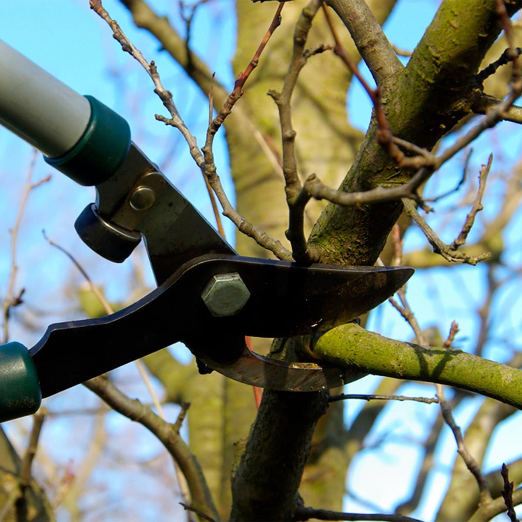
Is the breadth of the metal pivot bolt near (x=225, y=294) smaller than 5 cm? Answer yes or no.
yes
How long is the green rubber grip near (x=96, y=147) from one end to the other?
3.6 cm end to end.
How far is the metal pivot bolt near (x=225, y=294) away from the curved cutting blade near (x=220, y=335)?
Straight line: 2.9 cm.
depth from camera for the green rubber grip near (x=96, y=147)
Close to 44.9 cm.
